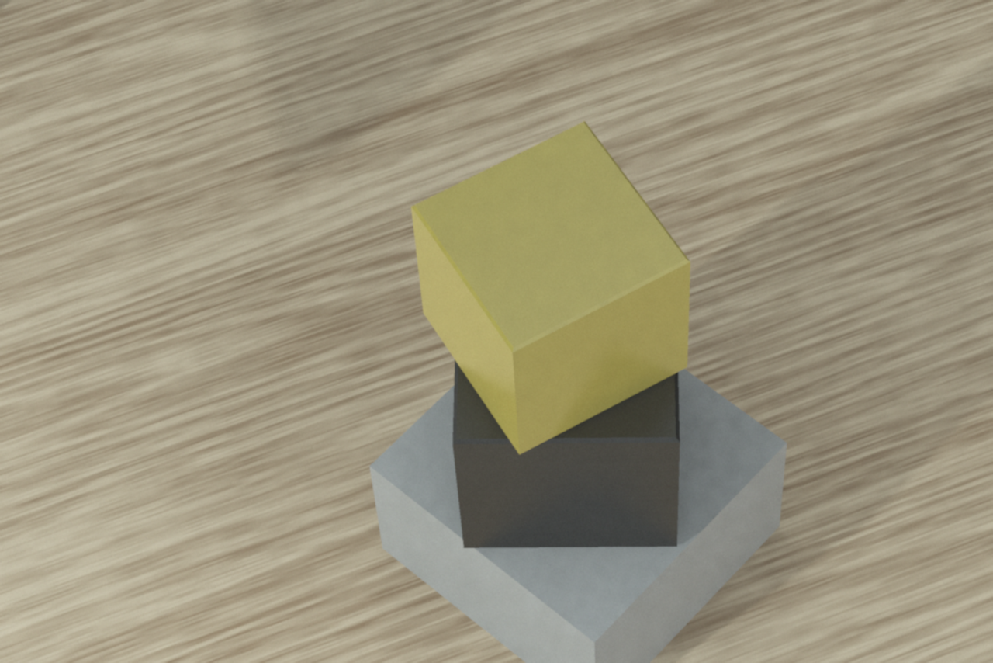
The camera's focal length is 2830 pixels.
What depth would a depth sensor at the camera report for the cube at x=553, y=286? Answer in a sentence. I'd estimate 0.509 m.
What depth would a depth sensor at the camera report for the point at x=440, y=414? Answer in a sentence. I'd estimate 0.589 m.
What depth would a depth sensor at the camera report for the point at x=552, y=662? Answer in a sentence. I'd estimate 0.585 m.
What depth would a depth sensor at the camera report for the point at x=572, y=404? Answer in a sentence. I'd estimate 0.529 m.
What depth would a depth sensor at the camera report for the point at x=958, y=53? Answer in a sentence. I'd estimate 0.679 m.
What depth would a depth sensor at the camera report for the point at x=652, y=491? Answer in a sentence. I'd estimate 0.551 m.
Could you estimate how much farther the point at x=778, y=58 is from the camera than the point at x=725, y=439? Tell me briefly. by 0.097 m
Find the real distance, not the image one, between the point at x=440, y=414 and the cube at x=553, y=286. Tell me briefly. Roughly 0.087 m in a straight line.
